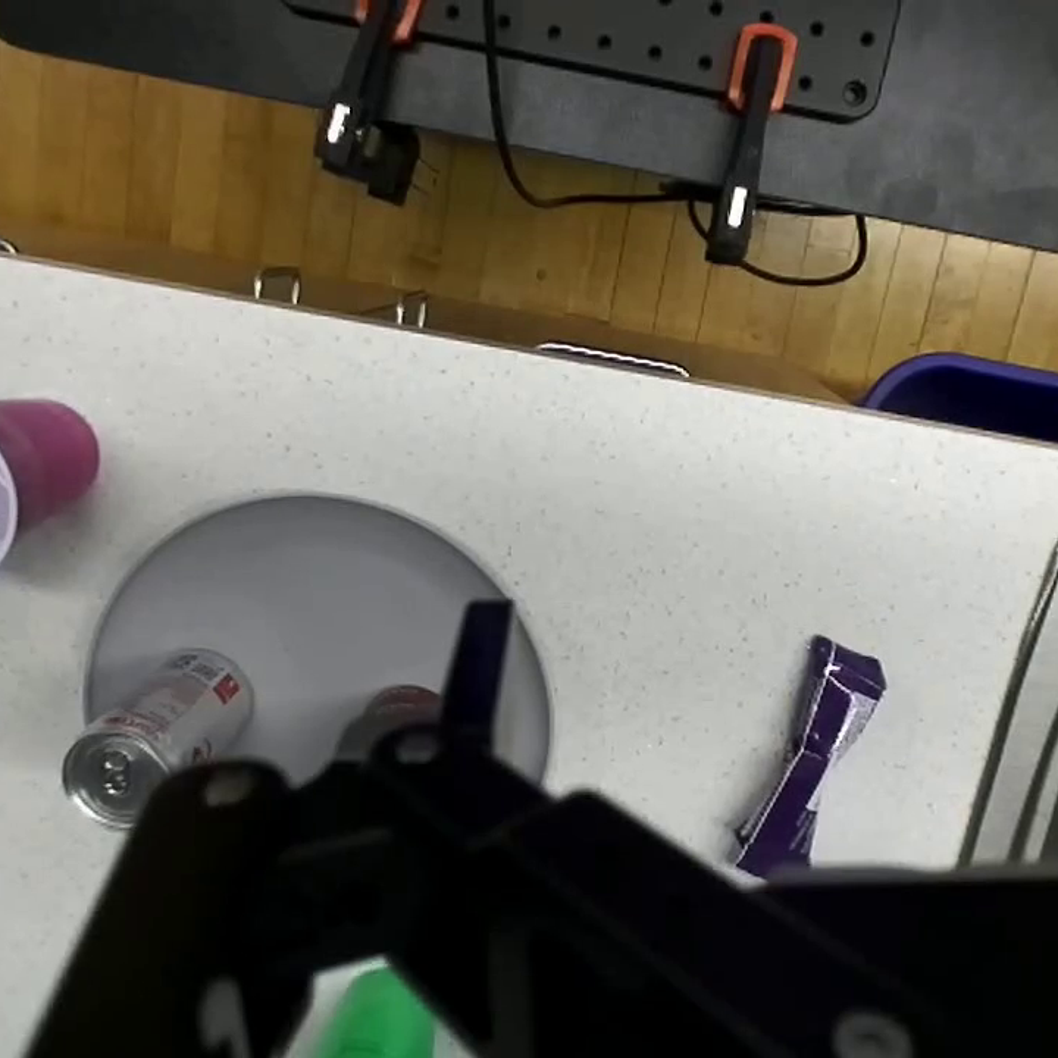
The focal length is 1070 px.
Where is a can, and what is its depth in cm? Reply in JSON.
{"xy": [174, 725], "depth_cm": 52.9}
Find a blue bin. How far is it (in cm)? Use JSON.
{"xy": [944, 387], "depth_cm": 96.7}
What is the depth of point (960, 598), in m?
0.601
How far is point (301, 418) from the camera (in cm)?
58.1
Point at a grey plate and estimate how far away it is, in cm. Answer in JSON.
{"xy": [310, 585], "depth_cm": 60.0}
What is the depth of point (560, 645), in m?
0.610
